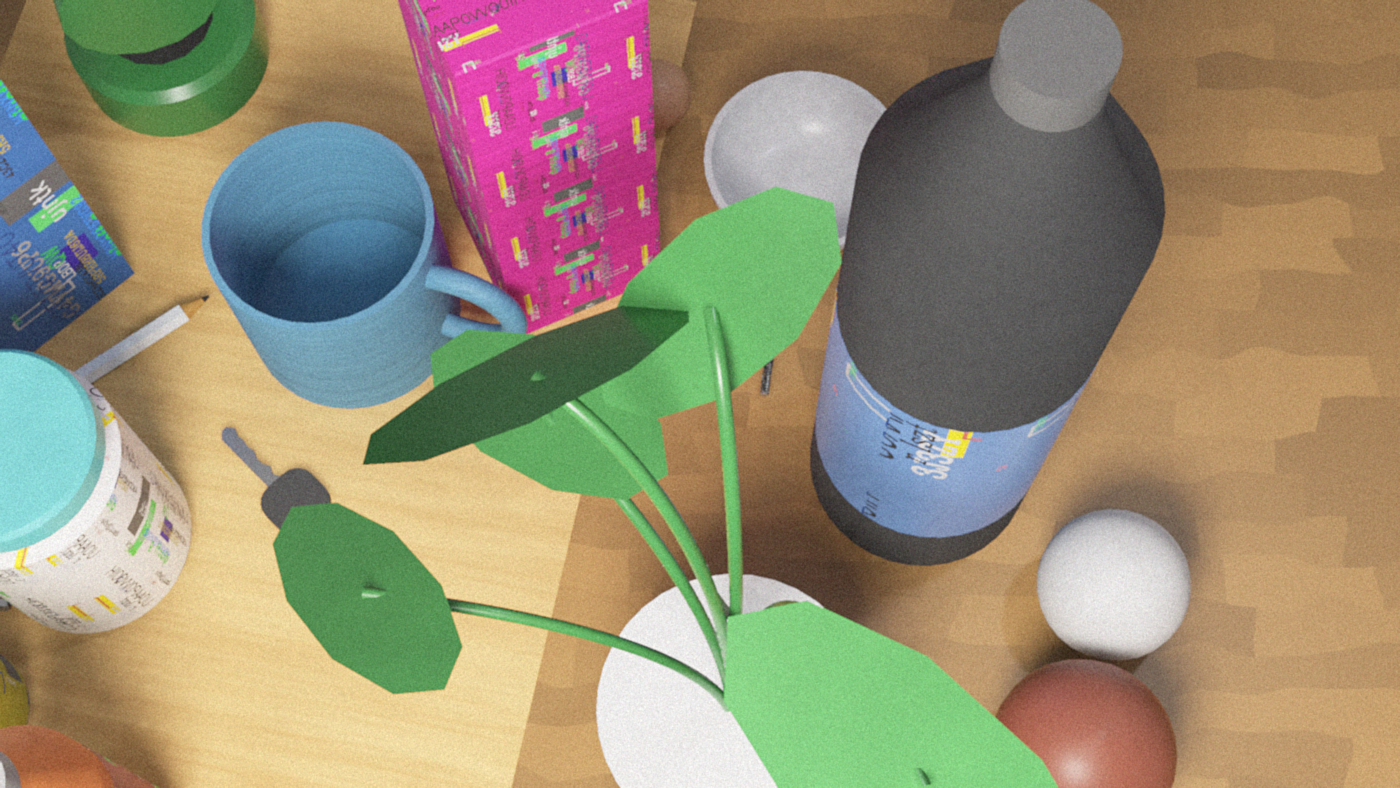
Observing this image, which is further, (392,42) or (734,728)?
(392,42)

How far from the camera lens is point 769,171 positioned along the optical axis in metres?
0.77

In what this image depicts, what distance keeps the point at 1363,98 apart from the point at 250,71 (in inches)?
19.01

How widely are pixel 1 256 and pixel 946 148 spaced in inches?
15.35

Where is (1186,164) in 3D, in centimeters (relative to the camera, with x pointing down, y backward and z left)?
(-9.9, -78.0, -20.9)

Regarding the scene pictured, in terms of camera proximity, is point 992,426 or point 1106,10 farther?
point 1106,10

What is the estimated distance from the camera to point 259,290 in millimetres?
752

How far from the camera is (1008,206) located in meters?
0.47

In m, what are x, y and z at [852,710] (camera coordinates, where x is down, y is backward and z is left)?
(0.056, -0.319, -0.027)

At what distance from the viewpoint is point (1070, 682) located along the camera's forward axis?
639 mm

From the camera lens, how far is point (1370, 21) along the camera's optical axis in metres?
0.81

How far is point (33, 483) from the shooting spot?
1.976 feet

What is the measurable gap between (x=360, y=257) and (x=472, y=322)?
0.07 meters

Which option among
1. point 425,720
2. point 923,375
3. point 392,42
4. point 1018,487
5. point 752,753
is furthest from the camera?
point 392,42

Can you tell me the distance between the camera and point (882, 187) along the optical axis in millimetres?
502

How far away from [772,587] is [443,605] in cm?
15.0

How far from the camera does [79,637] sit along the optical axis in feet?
2.31
